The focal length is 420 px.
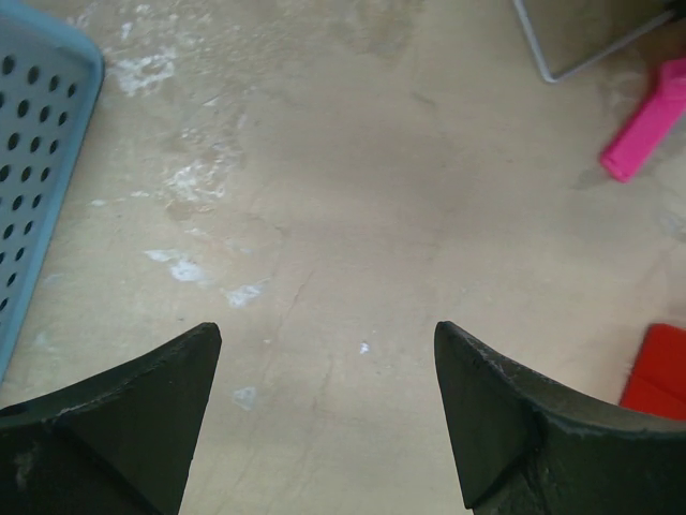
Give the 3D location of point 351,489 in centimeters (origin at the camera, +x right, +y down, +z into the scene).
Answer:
(0.2, 16.7, 30.3)

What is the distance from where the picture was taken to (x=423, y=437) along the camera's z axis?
12.02 inches

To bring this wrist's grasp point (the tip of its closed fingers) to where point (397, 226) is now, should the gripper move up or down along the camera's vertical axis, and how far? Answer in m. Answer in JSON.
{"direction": "up", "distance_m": 0.047}

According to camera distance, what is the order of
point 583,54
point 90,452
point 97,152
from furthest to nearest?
point 583,54 → point 97,152 → point 90,452

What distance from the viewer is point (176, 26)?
0.222 meters

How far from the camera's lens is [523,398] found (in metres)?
0.080

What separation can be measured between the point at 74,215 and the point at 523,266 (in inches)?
11.19

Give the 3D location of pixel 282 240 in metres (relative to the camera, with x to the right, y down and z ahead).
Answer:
(-0.040, -0.012, 0.256)

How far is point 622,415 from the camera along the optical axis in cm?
6.8

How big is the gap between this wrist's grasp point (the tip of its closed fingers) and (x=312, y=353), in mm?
133

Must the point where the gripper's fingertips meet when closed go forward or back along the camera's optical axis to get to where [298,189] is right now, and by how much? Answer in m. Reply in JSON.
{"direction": "forward", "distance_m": 0.104}

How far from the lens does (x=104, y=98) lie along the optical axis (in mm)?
222

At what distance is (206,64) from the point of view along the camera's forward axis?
0.228m

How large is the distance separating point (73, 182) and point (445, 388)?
223mm

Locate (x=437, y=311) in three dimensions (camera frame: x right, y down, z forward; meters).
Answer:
(0.061, 0.035, 0.286)

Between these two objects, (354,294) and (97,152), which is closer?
(97,152)

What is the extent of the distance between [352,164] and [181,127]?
10.0 cm

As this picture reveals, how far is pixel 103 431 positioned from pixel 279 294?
0.188 meters

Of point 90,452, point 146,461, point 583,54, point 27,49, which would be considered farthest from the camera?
point 583,54

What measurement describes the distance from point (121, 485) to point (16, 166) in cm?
16.8

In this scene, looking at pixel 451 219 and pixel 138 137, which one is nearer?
pixel 138 137

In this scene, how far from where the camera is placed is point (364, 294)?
0.274 meters

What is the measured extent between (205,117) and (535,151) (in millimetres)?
209

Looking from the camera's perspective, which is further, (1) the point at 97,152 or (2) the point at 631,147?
(2) the point at 631,147

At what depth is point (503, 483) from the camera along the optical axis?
85 millimetres

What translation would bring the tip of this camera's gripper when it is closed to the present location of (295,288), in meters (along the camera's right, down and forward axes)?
(-0.025, -0.008, 0.116)

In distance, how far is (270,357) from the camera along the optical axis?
0.271 m
